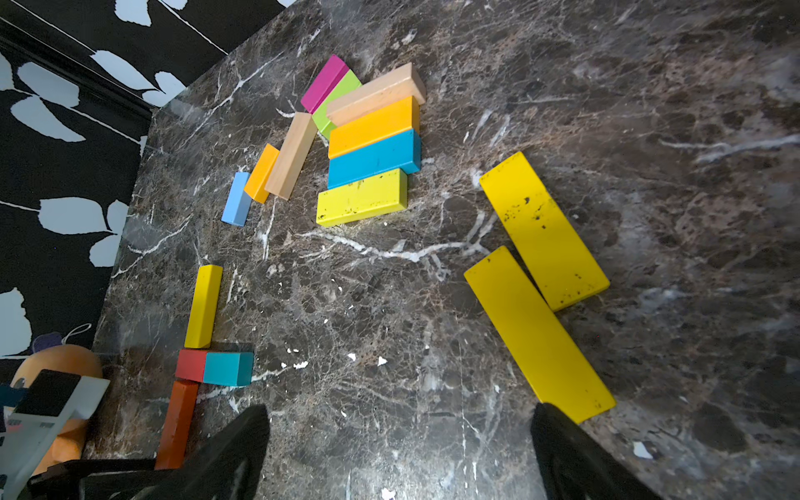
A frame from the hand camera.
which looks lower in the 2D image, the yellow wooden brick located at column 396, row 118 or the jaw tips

The jaw tips.

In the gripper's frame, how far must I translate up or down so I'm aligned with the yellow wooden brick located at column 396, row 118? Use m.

Up by 0.08 m.

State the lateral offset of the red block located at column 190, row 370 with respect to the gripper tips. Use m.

Left by 0.23 m.

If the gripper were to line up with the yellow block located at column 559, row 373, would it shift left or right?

Right.

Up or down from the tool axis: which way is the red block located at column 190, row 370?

Down.

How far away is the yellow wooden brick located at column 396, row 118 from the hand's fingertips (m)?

0.21 m.

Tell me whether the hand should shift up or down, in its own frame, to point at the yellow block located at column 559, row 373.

Down.

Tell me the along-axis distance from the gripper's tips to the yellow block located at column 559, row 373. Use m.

0.04 m.

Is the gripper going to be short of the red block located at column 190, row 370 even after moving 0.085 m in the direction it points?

Yes.

